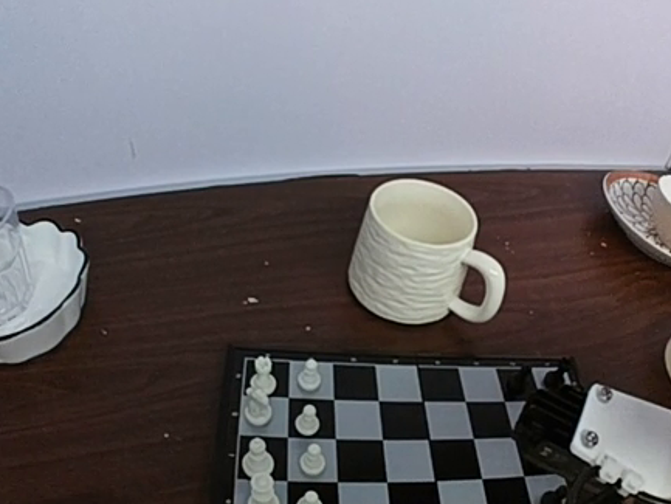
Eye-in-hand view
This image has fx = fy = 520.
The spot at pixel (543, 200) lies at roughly 0.622 m from the camera.
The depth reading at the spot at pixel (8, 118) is 0.462 m.
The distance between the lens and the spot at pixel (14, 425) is 0.316 m.
